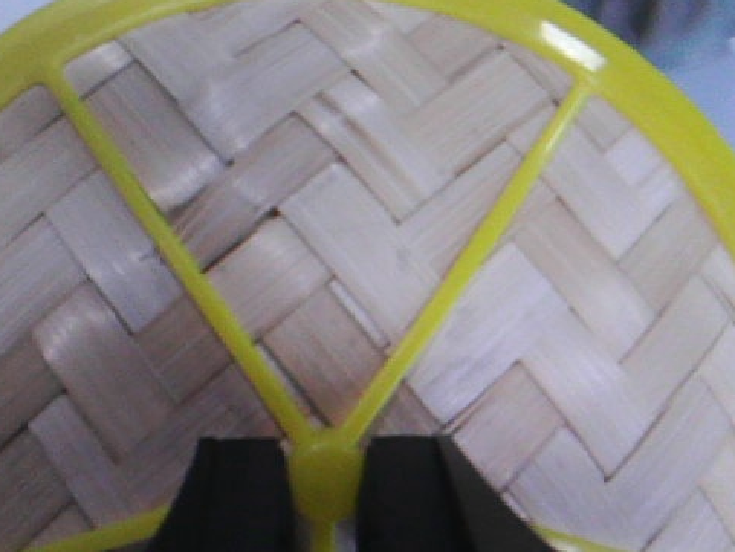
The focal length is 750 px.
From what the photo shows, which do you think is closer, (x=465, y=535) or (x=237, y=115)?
(x=465, y=535)

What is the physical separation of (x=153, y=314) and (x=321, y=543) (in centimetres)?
4.6

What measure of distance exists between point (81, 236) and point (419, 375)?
0.062 m

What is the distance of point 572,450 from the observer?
0.130m

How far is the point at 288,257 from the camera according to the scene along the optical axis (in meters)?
0.127

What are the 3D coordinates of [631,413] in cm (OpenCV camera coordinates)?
(4.6, 2.4, 13.5)

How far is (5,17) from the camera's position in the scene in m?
0.345

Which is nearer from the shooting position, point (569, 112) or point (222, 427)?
point (222, 427)

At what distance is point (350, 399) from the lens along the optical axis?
12.1cm

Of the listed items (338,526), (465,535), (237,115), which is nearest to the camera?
(465,535)

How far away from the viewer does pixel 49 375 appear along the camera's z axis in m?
0.121

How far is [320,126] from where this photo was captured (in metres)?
0.136

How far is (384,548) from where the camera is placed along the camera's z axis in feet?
0.300

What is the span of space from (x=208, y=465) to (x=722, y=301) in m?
0.104

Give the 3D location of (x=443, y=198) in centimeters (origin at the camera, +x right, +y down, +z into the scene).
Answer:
(1.4, -1.4, 13.6)

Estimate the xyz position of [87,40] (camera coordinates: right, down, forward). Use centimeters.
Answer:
(-5.2, -4.4, 13.9)

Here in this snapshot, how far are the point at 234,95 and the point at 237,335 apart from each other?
0.045 meters

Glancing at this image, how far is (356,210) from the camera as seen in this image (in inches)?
5.18

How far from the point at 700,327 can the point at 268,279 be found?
0.082 metres

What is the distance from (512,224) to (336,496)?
5.8 cm

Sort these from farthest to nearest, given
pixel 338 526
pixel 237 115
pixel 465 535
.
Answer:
1. pixel 237 115
2. pixel 338 526
3. pixel 465 535

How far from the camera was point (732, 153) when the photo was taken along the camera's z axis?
15.5 centimetres
